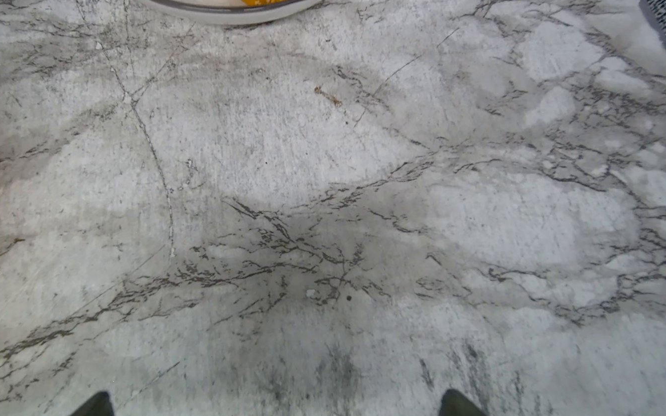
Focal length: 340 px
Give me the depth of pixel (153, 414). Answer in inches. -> 5 in
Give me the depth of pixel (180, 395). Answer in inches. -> 6 in
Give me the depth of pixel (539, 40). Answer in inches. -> 10 in
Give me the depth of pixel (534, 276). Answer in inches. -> 8 in
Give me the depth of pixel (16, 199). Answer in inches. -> 6 in
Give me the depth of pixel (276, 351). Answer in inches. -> 6 in
